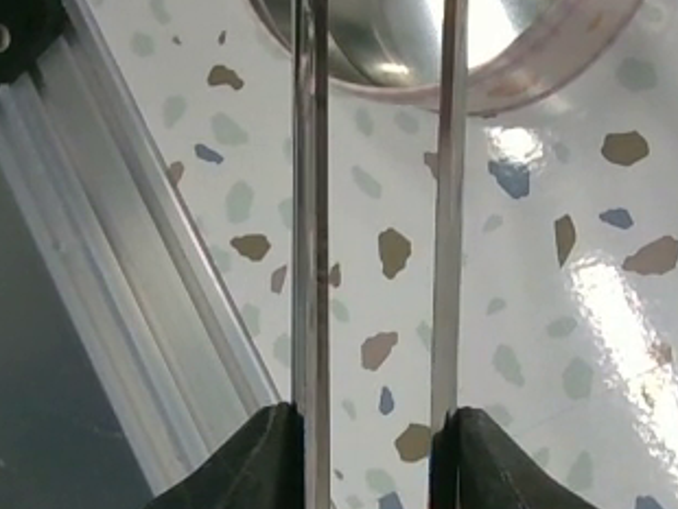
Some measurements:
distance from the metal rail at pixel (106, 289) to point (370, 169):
15 centimeters.
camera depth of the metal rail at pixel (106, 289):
42 centimeters.
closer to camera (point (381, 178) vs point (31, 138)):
Point (381, 178).
